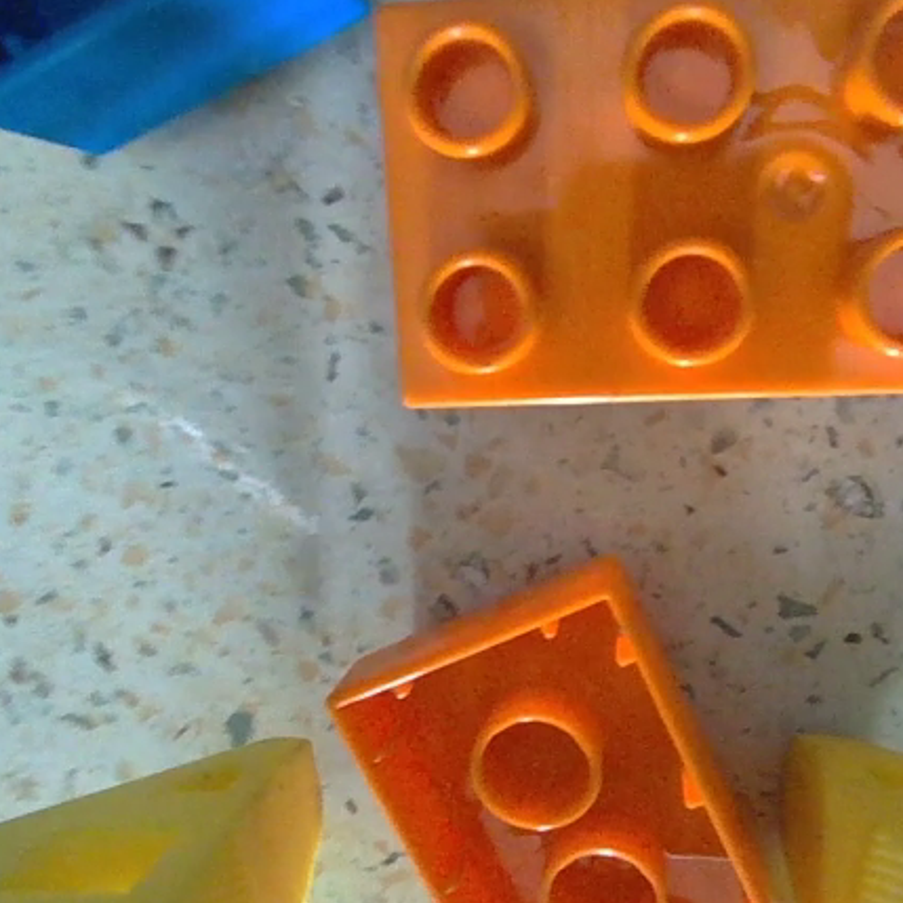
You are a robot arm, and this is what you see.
In this frame rotated by 180 degrees, is the small orange brick at (563, 800) to the right or left of the blue brick at (112, 24)? -> Left
If the blue brick at (112, 24) were moved to the other side of the small orange brick at (563, 800), which way would it travel in the picture, left or right? -> Right
Suppose the planner mirrors the frame horizontally. Which side, right or left, holds the larger orange brick at (784, 190)? -> Left
A hand reaching in from which edge of the photo is less likely to knock the larger orange brick at (784, 190), right or left? -> Left
